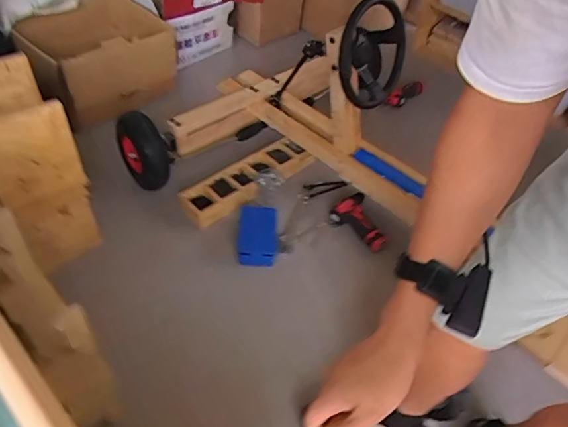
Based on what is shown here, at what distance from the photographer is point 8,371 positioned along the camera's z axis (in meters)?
0.393

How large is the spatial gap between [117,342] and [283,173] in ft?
2.394

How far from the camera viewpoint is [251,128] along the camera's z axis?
5.587 feet

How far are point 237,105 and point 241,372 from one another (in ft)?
2.995

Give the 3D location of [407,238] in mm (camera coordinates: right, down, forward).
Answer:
(372, 75, 1421)

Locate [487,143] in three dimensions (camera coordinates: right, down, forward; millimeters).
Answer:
(186, -64, 431)

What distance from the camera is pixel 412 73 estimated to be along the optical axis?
225.7cm

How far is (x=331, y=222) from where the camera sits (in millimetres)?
1488

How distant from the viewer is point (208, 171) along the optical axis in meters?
1.586

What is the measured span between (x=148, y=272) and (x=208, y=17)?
3.900 feet

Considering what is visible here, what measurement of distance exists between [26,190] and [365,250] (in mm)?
916

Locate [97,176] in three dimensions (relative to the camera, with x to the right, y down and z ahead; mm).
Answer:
(-555, -110, 1407)

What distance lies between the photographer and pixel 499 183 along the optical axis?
446 millimetres

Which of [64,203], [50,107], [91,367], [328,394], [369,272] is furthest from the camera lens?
[369,272]

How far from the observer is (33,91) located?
1.241m

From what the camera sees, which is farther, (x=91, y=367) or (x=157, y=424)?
(x=157, y=424)

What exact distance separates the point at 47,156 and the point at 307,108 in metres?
0.854

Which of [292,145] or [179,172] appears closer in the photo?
[179,172]

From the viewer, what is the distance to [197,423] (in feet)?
3.729

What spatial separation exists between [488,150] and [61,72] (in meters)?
1.470

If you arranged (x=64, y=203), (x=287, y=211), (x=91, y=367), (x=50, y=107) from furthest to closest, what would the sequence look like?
1. (x=287, y=211)
2. (x=64, y=203)
3. (x=50, y=107)
4. (x=91, y=367)

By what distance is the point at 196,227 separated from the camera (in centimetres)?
147.5

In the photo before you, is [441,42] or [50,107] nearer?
[50,107]
